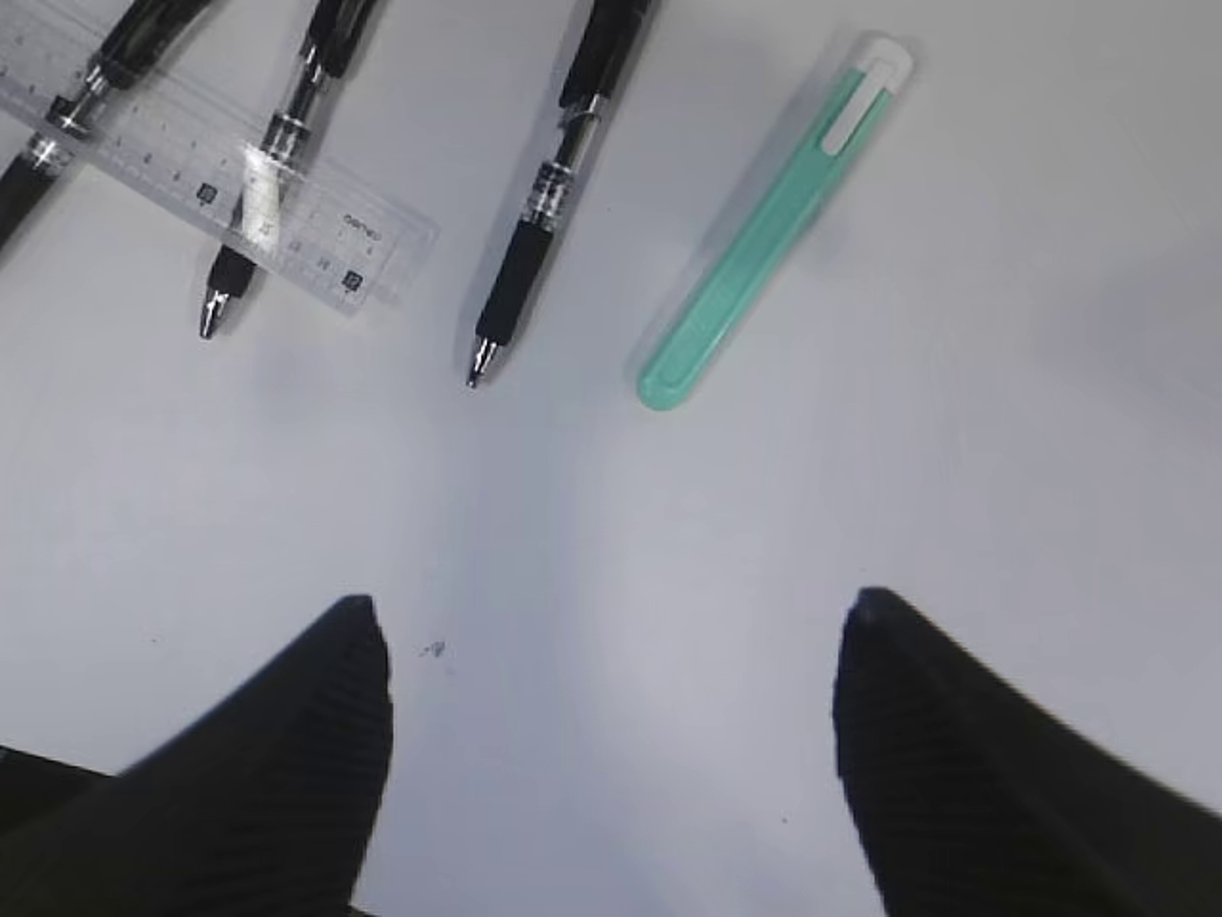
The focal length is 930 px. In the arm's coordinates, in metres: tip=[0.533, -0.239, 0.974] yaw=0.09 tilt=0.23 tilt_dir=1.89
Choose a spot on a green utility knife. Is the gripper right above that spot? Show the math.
Green utility knife: at (881, 67)
Spot straight below the gripper: (624, 386)
Error right in the image ≈ 0.075 m
Error up in the image ≈ 0.095 m
Image right, in the arm's axes = (cos(yaw), sin(yaw)) = (cos(0.09), sin(0.09)) = (0.996, 0.090)
Image up, in the arm's axes = (-sin(yaw), cos(yaw)) = (-0.090, 0.996)
Move = error right × image right + error up × image up = 0.075 × (0.996, 0.090) + 0.095 × (-0.090, 0.996) = (0.066, 0.101) m
Target = tip + move = (0.533, -0.239) + (0.066, 0.101) = (0.599, -0.138) m
Length of the move = √(0.066² + 0.101²) = 0.121 m
Lined up (within 0.02 m)? 0.121 ≥ 0.02, so no
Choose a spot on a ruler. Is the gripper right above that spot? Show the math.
Ruler: at (172, 142)
Spot straight below the gripper: (624, 386)
Error right in the image ≈ -0.137 m
Error up in the image ≈ 0.075 m
Image right, in the arm's axes = (cos(yaw), sin(yaw)) = (cos(0.09), sin(0.09)) = (0.996, 0.090)
Image up, in the arm's axes = (-sin(yaw), cos(yaw)) = (-0.090, 0.996)
Move = error right × image right + error up × image up = -0.137 × (0.996, 0.090) + 0.075 × (-0.090, 0.996) = (-0.143, 0.062) m
Target = tip + move = (0.533, -0.239) + (-0.143, 0.062) = (0.390, -0.177) m
Length of the move = √((-0.143)² + 0.062²) = 0.156 m
Lined up (within 0.02 m)? 0.156 ≥ 0.02, so no
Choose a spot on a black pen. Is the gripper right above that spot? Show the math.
Black pen: at (600, 52)
Spot straight below the gripper: (624, 386)
Error right in the image ≈ -0.007 m
Error up in the image ≈ 0.100 m
Image right, in the arm's axes = (cos(yaw), sin(yaw)) = (cos(0.09), sin(0.09)) = (0.996, 0.090)
Image up, in the arm's axes = (-sin(yaw), cos(yaw)) = (-0.090, 0.996)
Move = error right × image right + error up × image up = -0.007 × (0.996, 0.090) + 0.100 × (-0.090, 0.996) = (-0.016, 0.099) m
Target = tip + move = (0.533, -0.239) + (-0.016, 0.099) = (0.517, -0.140) m
Length of the move = √((-0.016)² + 0.099²) = 0.100 m
Lined up (within 0.02 m)? 0.100 ≥ 0.02, so no
